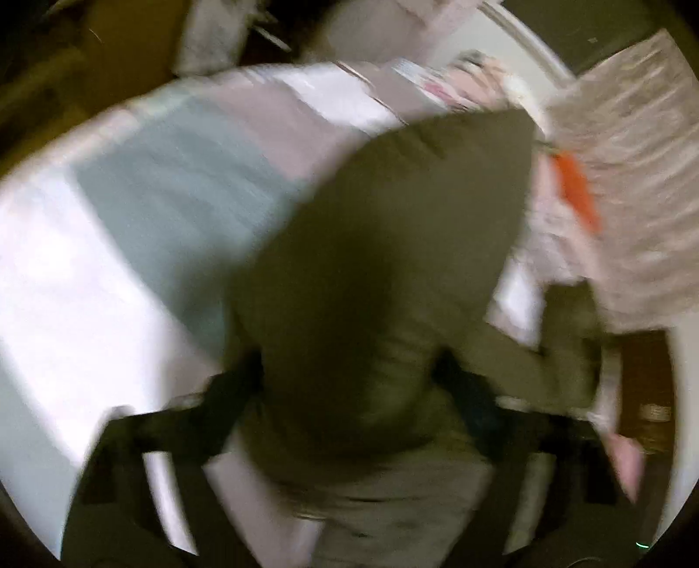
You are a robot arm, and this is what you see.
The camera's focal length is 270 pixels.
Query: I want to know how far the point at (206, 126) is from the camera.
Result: 202 mm
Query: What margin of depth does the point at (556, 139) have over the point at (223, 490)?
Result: 677 mm
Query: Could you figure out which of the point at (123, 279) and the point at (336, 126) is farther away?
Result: the point at (336, 126)
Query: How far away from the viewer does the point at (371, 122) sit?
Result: 338 mm
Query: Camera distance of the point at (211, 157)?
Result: 195 mm
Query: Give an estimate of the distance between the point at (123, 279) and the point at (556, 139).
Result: 1392 mm
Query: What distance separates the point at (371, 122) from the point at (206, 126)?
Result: 230 mm
